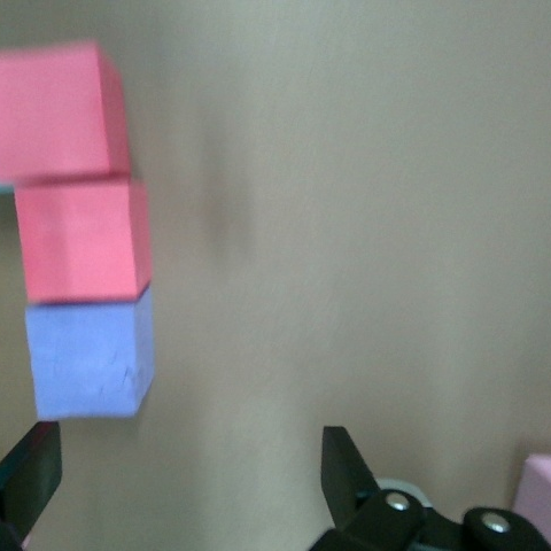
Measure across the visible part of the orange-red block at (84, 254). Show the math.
Actual size ≈ 6.1 cm
Edges: (80, 183), (87, 301)
Size in pixels = sqrt((87 - 80)^2 + (301 - 183)^2) = 118 px
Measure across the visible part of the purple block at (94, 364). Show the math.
Actual size ≈ 6.2 cm
Edges: (87, 304), (101, 415)
Size in pixels = sqrt((101 - 87)^2 + (415 - 304)^2) = 112 px
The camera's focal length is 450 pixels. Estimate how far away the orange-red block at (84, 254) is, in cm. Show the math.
Distance from the camera = focal length * actual size / size in pixels = 450 * 6.1 / 118 = 23.3 cm
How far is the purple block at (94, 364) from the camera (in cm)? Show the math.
Distance from the camera = focal length * actual size / size in pixels = 450 * 6.2 / 112 = 24.9 cm
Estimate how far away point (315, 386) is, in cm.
30.4
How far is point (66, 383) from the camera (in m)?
0.238
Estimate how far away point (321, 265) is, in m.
0.290
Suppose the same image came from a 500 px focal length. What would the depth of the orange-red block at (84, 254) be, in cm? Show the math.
Distance from the camera = focal length * actual size / size in pixels = 500 * 6.1 / 118 = 25.8 cm
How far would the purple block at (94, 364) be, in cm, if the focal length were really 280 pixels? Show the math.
Distance from the camera = focal length * actual size / size in pixels = 280 * 6.2 / 112 = 15.5 cm
